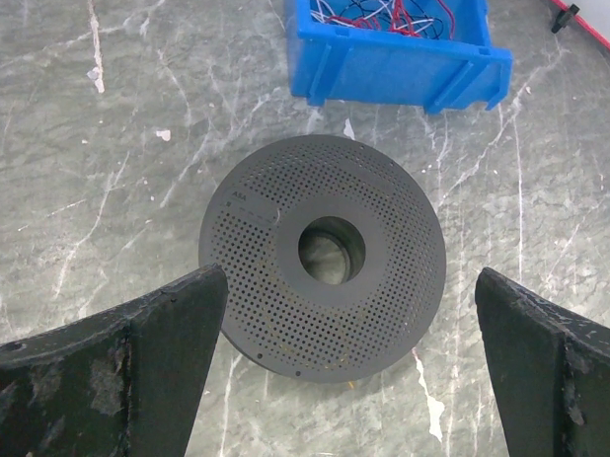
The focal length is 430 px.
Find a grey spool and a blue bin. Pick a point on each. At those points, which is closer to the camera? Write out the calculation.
Grey spool: pixel (317, 188), depth ~ 34.7 cm
Blue bin: pixel (369, 66), depth ~ 39.6 cm
Comparison: 34.7 < 39.6
Answer: grey spool
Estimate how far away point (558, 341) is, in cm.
8.4
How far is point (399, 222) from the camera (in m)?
0.363
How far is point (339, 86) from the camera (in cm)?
42.8
